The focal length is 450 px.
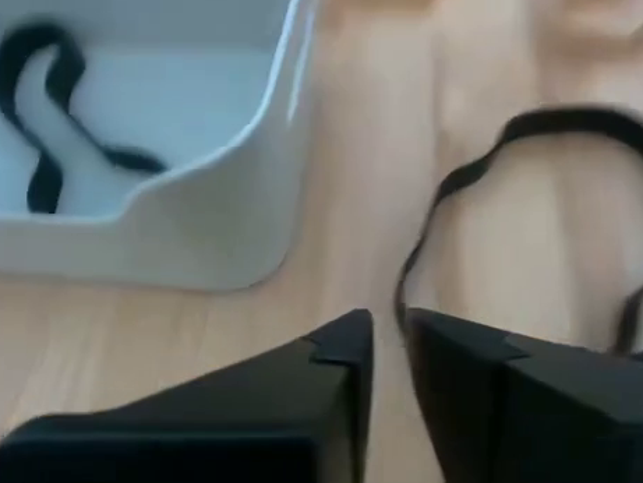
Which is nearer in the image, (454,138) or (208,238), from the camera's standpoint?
(208,238)

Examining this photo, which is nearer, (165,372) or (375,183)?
(165,372)

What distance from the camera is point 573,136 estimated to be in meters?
0.187

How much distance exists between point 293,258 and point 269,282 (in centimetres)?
1.3

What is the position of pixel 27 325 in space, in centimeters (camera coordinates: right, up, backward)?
(-10.6, -3.0, -16.6)

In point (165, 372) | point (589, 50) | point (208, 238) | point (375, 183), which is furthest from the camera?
point (589, 50)

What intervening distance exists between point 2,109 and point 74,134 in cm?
3.7

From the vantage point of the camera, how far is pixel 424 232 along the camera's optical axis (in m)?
0.171

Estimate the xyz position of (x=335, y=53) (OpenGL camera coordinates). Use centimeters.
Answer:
(0.7, 9.1, -21.9)

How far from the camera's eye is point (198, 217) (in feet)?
0.393

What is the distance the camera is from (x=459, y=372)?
67mm

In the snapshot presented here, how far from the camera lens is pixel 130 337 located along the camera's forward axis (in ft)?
0.527

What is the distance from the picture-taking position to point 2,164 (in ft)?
0.656

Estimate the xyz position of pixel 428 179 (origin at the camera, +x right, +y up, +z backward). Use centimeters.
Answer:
(4.4, 2.5, -18.2)

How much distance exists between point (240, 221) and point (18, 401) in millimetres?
100

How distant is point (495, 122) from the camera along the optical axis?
0.193m

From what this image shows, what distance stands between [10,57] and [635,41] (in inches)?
11.89

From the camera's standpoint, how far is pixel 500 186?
0.585 ft

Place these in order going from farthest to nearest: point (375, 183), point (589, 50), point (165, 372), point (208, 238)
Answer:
point (589, 50) → point (375, 183) → point (165, 372) → point (208, 238)

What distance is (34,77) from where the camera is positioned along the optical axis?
223 mm

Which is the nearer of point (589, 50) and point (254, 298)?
point (254, 298)

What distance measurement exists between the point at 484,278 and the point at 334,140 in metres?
0.085

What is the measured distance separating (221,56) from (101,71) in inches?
2.29
